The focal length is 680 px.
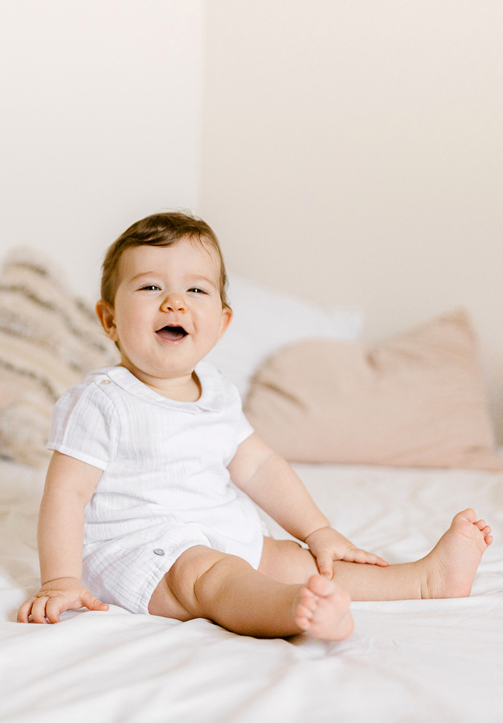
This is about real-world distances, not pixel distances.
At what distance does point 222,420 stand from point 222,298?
7.0 inches

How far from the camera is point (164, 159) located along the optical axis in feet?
7.82

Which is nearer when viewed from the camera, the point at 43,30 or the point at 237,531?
the point at 237,531

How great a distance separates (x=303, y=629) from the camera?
1.97 ft

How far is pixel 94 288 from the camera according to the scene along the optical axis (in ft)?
6.86

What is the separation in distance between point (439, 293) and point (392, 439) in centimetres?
63

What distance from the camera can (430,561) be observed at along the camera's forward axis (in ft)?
2.68

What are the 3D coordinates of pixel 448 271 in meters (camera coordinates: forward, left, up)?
(1.99, -0.58, 0.26)

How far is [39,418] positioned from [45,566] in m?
0.75

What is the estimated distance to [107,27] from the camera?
6.95ft

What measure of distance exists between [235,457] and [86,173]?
4.50 feet

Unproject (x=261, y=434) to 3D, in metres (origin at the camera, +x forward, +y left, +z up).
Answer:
(1.59, -0.02, -0.17)

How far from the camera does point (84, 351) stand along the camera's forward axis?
1.59m

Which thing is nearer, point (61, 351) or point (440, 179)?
point (61, 351)

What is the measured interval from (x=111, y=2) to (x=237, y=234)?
0.83 meters

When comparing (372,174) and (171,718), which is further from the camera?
(372,174)

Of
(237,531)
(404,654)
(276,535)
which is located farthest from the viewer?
(276,535)

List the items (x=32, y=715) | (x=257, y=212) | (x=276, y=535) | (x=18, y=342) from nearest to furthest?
(x=32, y=715) < (x=276, y=535) < (x=18, y=342) < (x=257, y=212)

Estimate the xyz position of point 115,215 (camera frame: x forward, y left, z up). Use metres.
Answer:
(2.18, 0.44, 0.47)

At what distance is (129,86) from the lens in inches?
87.4

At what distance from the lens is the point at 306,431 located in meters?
1.58

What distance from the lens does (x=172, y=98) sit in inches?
94.1

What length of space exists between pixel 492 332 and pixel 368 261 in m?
0.44
